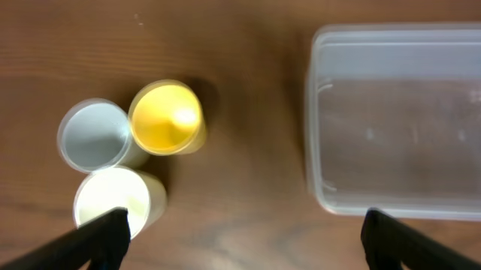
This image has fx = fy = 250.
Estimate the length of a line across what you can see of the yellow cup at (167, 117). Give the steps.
Physical span ≈ 7.6 cm
Edge pixels: (130, 124), (202, 112)
Span in the image = √((202 - 130)² + (124 - 112)²) = 73 px
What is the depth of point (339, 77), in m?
0.334
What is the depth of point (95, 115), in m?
0.277
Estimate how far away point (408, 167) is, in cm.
31.5
